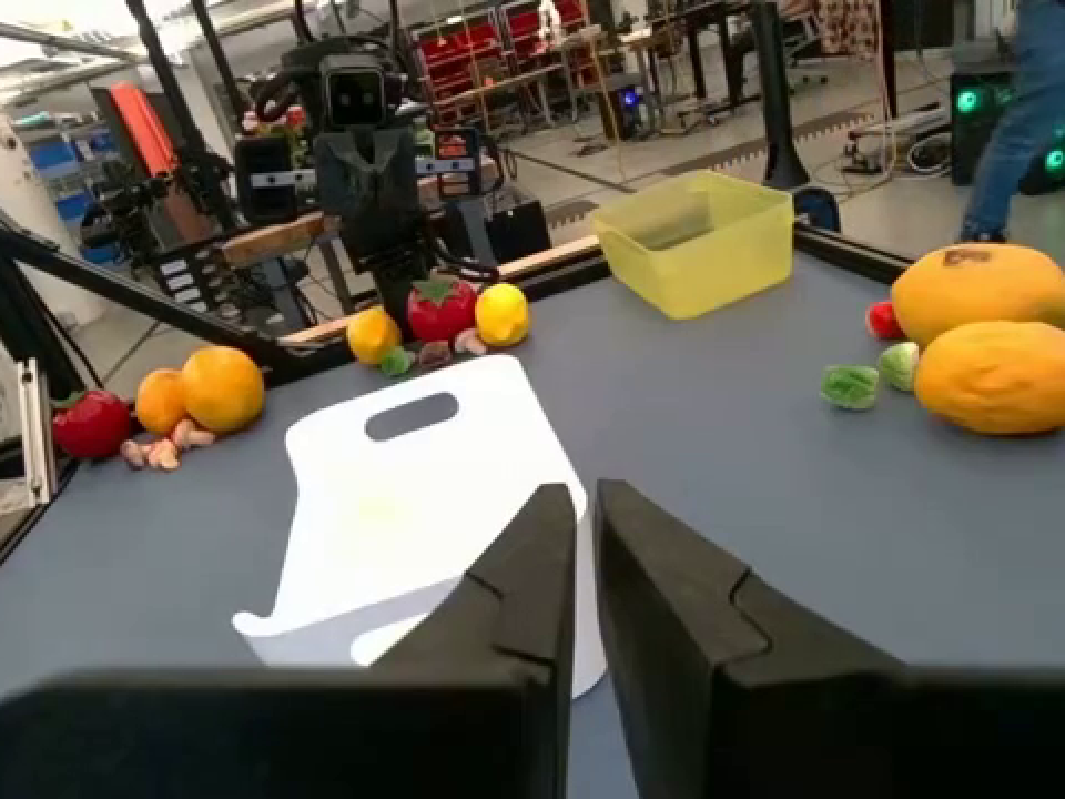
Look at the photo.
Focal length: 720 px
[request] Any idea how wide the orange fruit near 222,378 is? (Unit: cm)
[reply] 6.6
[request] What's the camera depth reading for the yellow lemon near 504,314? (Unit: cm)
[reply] 60.9
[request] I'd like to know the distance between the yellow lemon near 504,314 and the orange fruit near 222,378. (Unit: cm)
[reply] 25.0
